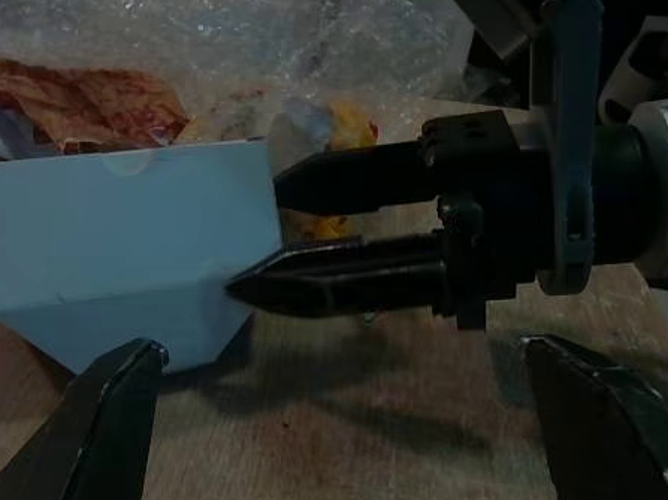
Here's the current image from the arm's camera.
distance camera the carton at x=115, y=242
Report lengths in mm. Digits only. 194
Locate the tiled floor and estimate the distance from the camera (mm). Not in frame
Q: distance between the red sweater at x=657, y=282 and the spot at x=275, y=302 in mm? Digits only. No red sweater in view
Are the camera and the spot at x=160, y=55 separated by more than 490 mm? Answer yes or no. No
